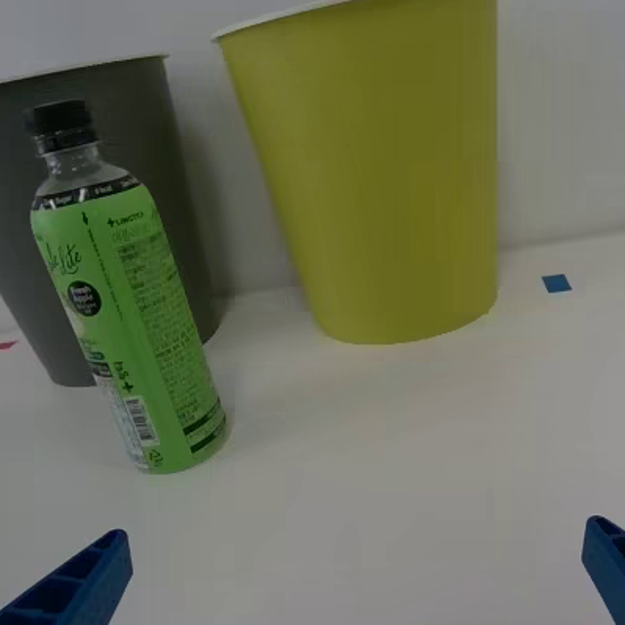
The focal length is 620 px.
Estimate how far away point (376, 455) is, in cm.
34.8
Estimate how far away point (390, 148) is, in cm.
39.8
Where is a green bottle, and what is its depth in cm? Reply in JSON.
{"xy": [124, 317], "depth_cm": 32.2}
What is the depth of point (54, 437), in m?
0.441
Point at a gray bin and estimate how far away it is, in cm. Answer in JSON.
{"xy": [151, 135], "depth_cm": 45.8}
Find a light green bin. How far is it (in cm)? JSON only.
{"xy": [376, 158], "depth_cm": 40.2}
